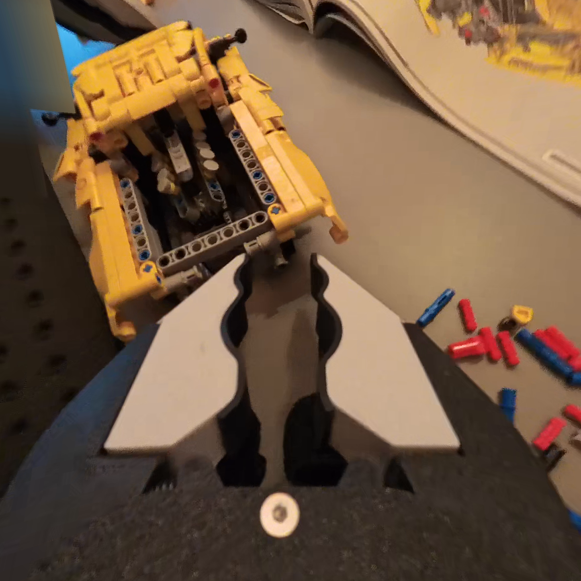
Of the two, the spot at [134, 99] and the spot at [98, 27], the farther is the spot at [98, 27].
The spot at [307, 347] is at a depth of 16.7 centimetres.
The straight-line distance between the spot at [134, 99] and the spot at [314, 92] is 13.6 centimetres.
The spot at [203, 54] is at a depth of 16.1 centimetres.
